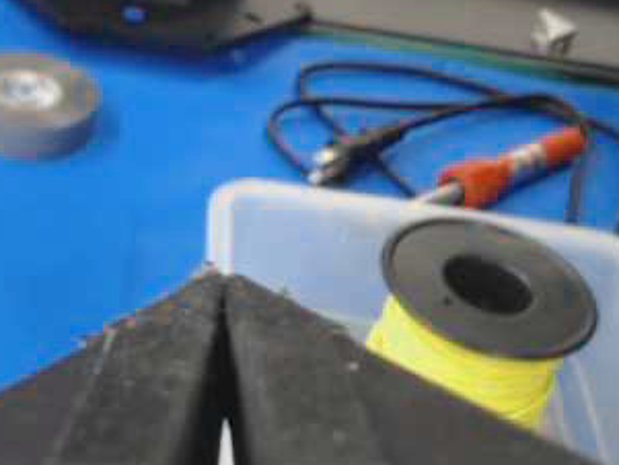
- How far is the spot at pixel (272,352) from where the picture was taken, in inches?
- 5.0 inches.
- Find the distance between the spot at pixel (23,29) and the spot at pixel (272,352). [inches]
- 25.0 inches.
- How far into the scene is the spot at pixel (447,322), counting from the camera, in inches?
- 16.8 inches.
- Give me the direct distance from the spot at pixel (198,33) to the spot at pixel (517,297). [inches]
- 13.0 inches.
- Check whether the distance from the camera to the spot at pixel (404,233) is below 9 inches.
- No.
